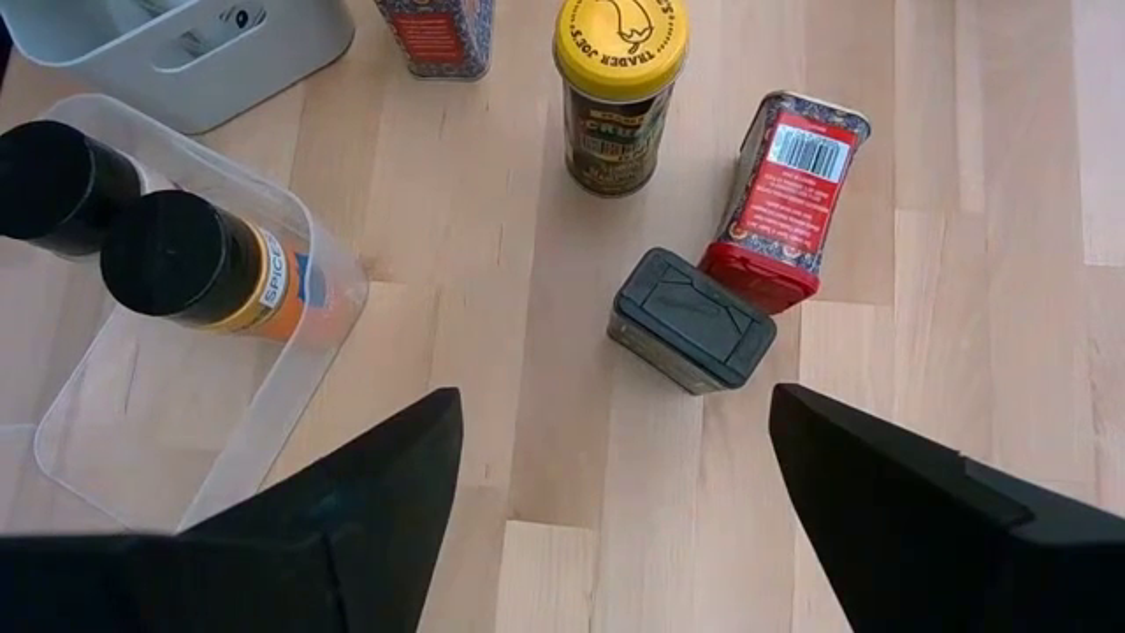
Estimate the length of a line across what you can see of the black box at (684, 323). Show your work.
Physical size ≈ 5.8 cm
Opposite edges: (624, 283), (753, 370)
Size in pixels = √((753 − 624)² + (370 − 283)²) = 156 px
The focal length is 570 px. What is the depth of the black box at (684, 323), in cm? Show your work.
Depth = focal length × physical size / size in pixels = 570 × 5.8 / 156 = 21.2 cm
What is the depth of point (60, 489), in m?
0.297
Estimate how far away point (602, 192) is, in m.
0.305
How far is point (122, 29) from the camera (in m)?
0.335
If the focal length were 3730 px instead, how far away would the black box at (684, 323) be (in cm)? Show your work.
Depth = focal length × physical size / size in pixels = 3730 × 5.8 / 156 = 138.7 cm
